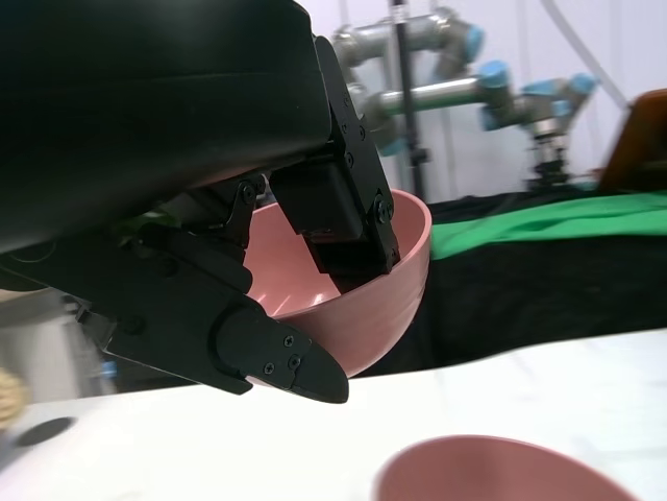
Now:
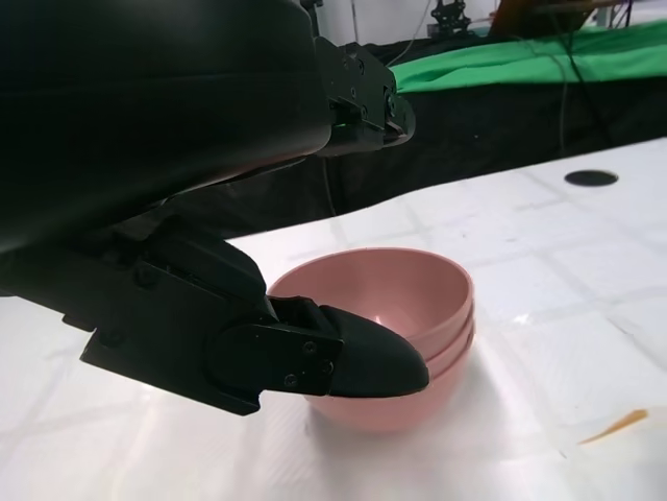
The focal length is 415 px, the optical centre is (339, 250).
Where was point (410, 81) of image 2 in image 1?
[514, 231]
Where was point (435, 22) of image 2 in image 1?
[535, 177]
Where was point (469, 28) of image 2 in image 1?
[569, 183]
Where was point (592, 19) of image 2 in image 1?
out of view
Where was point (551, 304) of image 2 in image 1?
out of view
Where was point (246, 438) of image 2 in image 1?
out of view
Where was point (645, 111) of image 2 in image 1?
out of view
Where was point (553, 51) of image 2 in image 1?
out of view
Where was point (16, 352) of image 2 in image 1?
[87, 486]
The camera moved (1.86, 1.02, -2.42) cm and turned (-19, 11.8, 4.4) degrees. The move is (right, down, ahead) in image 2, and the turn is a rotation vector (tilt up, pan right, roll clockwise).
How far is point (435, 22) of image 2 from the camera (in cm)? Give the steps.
Same point in image 1: (535, 177)
Lens distortion: small
Without the rotation = (535, 177) rotated by (19, -11.8, -4.4) degrees = (444, 19)
Disparity in x = 444 - 435 = 9 px, too small to triangulate
Estimated depth ~ 109.6 cm
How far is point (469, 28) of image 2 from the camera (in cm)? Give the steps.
Same point in image 1: (569, 183)
Lens distortion: small
Without the rotation = (569, 183) rotated by (19, -11.8, -4.4) degrees = (476, 26)
Disparity in x = 476 - 469 = 7 px, too small to triangulate
Estimated depth ~ 113.6 cm
